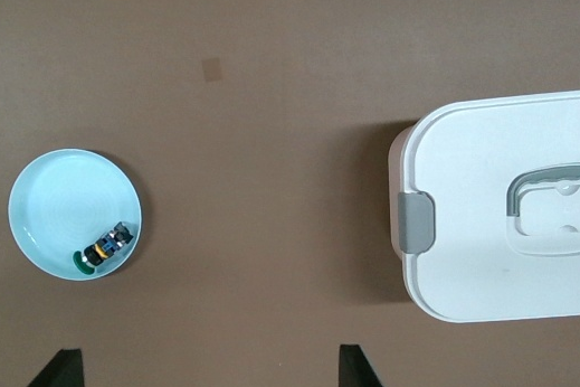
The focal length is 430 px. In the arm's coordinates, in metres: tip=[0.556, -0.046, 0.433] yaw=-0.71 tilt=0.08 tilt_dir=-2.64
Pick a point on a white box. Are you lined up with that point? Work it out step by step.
White box: pixel (488, 220)
Where the gripper would land: (243, 184)
Error right in the picture ≈ 0.255 m
Error up in the picture ≈ -0.018 m
Picture right, in the arm's axes = (cos(yaw), sin(yaw)) = (cos(-0.71), sin(-0.71)) = (0.758, -0.652)
Picture up, in the arm's axes = (-sin(yaw), cos(yaw)) = (0.652, 0.758)
Move = error right × picture right + error up × picture up = 0.255 × (0.758, -0.652) + (-0.018) × (0.652, 0.758) = (0.182, -0.180) m
New position = tip + move = (0.556, -0.046) + (0.182, -0.180) = (0.738, -0.226) m
Distance to move = √(0.182² + (-0.180)²) = 0.256 m
Lined up (within 0.02 m)? 0.256 ≥ 0.02, so no
